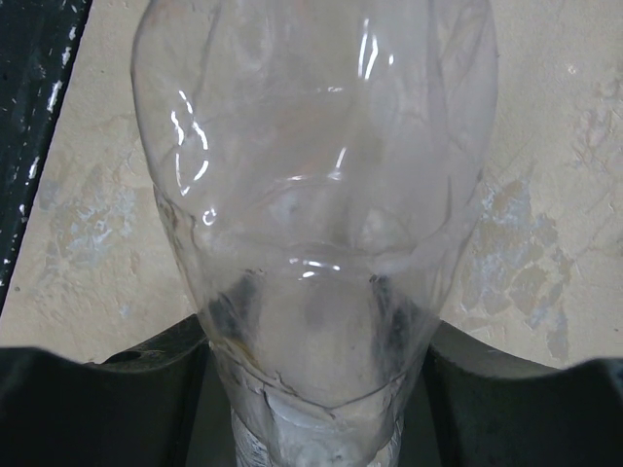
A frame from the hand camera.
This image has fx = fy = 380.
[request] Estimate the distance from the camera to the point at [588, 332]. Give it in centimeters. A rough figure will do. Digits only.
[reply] 24
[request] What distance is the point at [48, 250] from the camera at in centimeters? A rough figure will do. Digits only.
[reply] 23
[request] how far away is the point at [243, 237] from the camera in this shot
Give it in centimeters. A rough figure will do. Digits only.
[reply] 24
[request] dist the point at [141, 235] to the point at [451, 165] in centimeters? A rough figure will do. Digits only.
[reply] 19
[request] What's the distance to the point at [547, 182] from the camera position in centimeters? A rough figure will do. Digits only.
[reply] 22
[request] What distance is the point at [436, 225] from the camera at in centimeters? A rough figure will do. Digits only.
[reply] 23
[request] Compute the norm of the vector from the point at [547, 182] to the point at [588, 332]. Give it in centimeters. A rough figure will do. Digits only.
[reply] 10
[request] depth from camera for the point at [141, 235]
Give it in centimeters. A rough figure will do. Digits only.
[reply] 23
